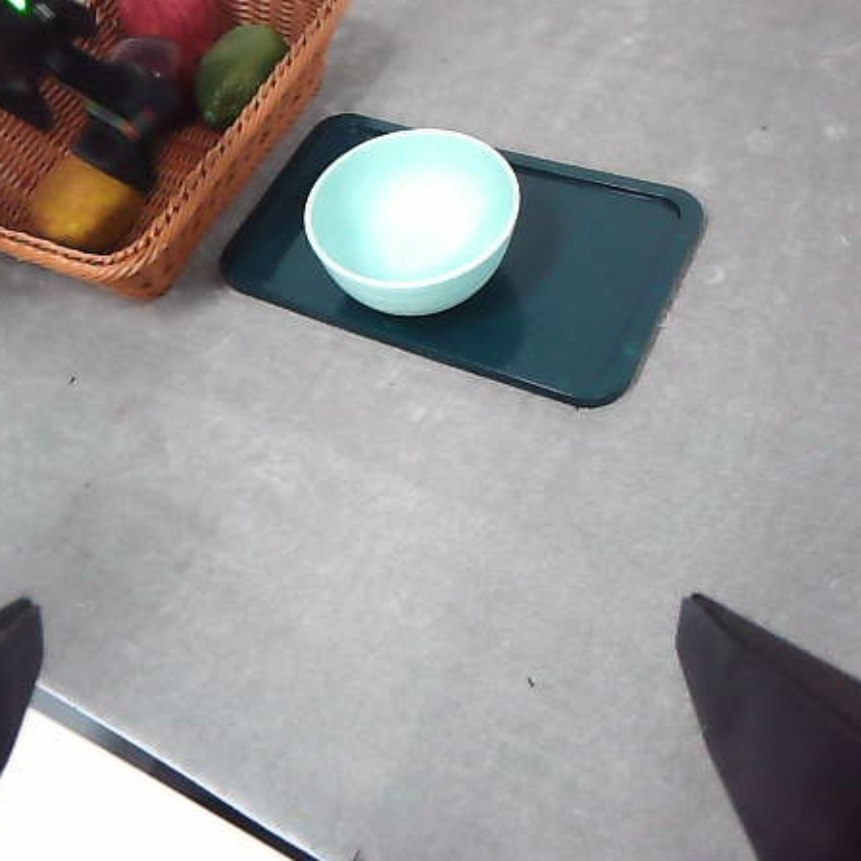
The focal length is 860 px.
Question: Let's figure out how wide the fruit at x=243, y=58 is. Roughly is fine.
Answer: 2 inches

Question: Longest side of the fruit at x=243, y=58 — how long? Roughly is fine.
Answer: 3 inches

